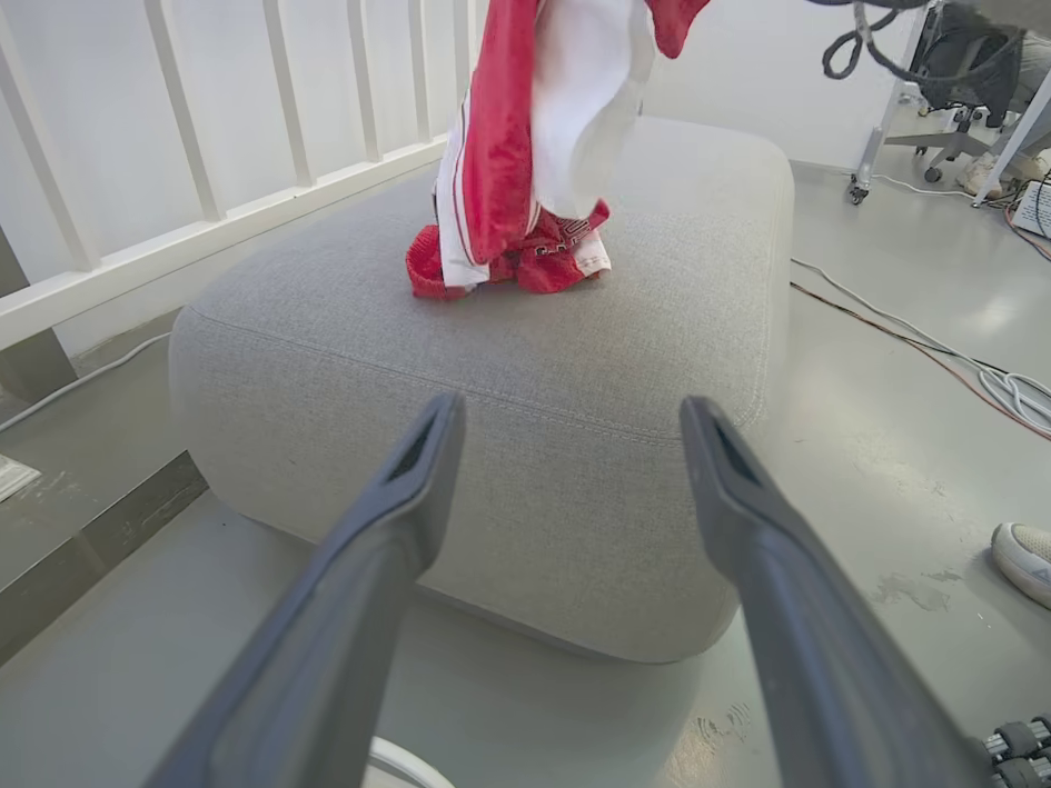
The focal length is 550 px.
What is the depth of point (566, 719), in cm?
50.3
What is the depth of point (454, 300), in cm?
43.7
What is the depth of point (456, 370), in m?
0.395
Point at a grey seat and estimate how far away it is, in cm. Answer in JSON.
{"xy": [314, 357], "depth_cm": 41.8}
